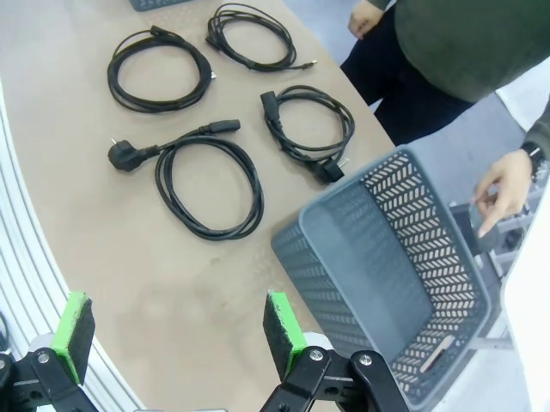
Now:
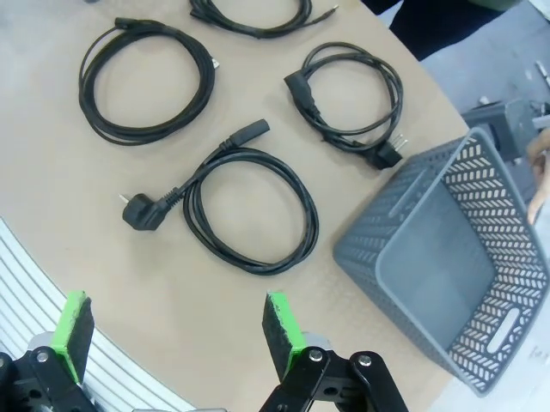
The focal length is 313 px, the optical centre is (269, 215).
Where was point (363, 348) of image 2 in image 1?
hidden
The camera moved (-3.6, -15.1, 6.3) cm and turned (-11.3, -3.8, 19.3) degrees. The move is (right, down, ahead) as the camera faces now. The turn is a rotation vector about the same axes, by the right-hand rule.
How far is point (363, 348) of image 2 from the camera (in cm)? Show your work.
Match in image 1: hidden, so can't triangulate
Estimated depth ≈ 34.5 cm
